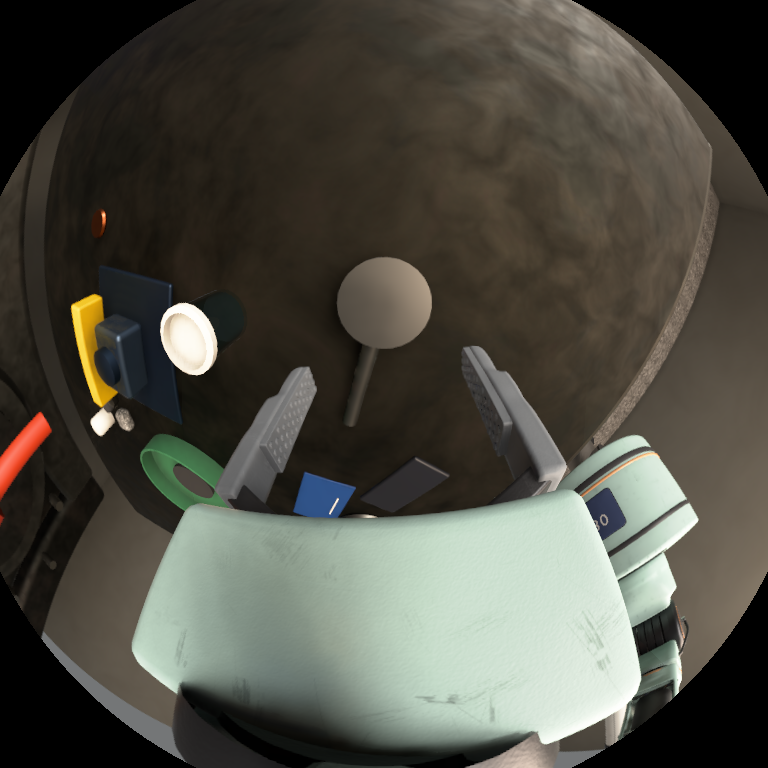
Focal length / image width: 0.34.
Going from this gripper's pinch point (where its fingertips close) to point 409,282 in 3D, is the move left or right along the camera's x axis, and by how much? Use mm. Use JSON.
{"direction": "right", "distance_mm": 19}

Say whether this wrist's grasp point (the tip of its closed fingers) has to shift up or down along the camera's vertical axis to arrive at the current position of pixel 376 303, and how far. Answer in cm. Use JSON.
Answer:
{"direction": "up", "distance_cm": 5.6}

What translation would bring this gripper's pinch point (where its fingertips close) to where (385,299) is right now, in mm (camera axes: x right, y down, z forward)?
(0, -59, 61)

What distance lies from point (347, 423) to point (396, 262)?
0.173 m

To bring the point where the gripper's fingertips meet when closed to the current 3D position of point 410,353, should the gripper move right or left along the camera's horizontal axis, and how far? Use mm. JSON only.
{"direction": "right", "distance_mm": 25}

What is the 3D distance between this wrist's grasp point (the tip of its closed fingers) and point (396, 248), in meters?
0.122

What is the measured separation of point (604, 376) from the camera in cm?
25.0

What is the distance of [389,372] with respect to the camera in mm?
259

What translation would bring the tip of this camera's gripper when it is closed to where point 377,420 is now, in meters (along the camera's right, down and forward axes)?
(-0.008, 0.049, 0.158)

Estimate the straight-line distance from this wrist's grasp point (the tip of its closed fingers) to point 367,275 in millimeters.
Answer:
92

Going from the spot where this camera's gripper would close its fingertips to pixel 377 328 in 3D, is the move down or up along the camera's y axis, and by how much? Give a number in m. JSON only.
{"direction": "up", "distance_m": 0.038}

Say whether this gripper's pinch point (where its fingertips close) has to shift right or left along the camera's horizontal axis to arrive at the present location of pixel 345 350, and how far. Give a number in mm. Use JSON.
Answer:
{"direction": "left", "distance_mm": 38}

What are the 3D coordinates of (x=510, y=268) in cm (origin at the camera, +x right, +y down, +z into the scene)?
(11.4, -10.4, 19.7)

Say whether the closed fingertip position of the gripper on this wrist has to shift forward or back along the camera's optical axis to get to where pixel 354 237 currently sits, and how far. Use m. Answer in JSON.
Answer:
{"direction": "forward", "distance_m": 0.056}

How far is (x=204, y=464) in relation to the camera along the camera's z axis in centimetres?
33.8

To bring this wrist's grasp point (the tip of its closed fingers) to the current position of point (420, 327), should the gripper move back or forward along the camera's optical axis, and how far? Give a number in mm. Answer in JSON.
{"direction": "forward", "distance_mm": 73}

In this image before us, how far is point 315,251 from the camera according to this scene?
0.197m

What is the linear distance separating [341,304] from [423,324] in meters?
0.069

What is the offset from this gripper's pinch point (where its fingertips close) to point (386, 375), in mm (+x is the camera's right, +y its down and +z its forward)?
(2, -1, 126)

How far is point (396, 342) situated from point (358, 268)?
0.225 feet
